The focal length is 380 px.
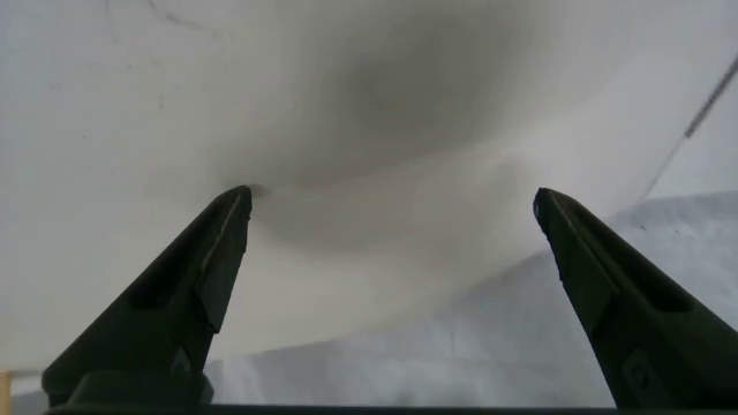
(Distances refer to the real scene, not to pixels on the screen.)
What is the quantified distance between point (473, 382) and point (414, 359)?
0.363ft

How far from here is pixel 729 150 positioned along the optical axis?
33.6 centimetres

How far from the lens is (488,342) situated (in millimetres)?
633

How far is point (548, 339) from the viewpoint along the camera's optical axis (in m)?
0.589

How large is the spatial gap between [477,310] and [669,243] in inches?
11.65

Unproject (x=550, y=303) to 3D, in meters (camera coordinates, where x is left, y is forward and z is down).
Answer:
(-0.294, 0.597, 0.157)

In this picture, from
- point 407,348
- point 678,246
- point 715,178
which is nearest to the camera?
point 715,178

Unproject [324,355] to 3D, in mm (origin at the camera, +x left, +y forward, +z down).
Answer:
(86, 793, 316)

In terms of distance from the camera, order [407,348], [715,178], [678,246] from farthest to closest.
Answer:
1. [407,348]
2. [678,246]
3. [715,178]

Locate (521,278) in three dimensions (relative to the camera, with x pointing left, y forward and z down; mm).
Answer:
(-260, 627, 122)

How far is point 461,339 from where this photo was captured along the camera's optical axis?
656mm

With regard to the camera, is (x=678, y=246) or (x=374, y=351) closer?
(x=678, y=246)

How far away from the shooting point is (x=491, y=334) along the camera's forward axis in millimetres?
633

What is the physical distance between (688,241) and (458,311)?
352 mm

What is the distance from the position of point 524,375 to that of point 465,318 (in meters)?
0.123

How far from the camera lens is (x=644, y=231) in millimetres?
555

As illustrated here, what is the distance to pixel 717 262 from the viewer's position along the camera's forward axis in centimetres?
50.6

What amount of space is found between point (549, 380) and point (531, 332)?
0.073m

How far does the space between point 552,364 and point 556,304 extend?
91mm

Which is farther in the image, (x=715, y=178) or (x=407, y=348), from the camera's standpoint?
(x=407, y=348)

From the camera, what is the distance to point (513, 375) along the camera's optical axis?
0.603m

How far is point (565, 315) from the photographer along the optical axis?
0.584 m
